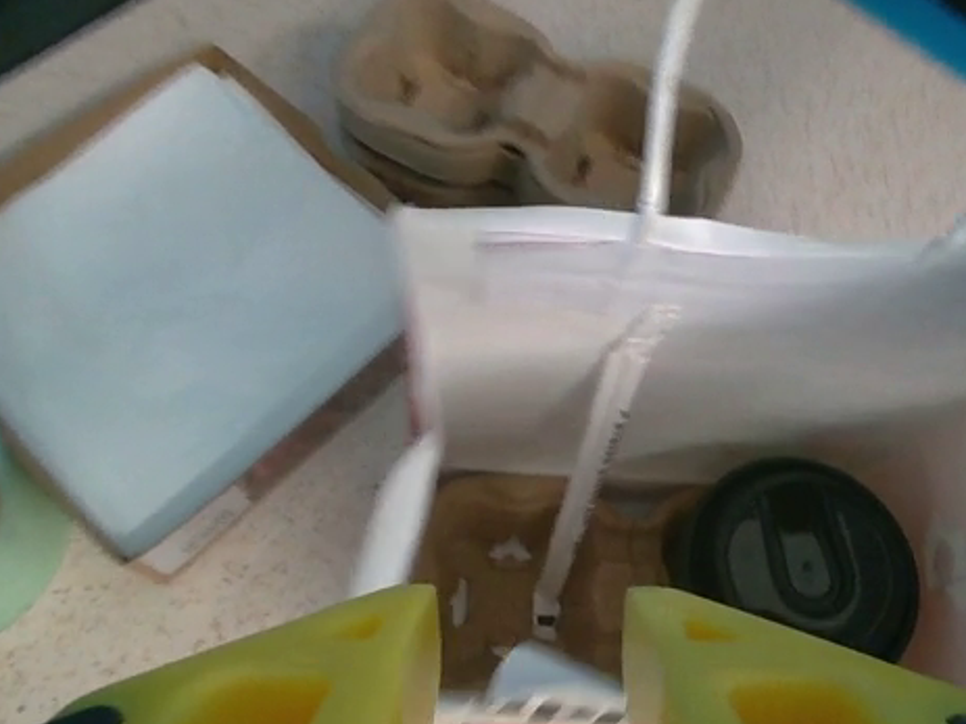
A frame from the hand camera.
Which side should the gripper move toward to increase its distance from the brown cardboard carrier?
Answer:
Right
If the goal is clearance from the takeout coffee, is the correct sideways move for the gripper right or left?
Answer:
Left
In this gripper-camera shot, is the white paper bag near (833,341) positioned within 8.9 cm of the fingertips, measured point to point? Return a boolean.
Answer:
False
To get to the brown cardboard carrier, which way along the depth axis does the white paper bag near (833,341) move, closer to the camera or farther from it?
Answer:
Farther
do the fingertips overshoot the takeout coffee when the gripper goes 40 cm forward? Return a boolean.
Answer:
True
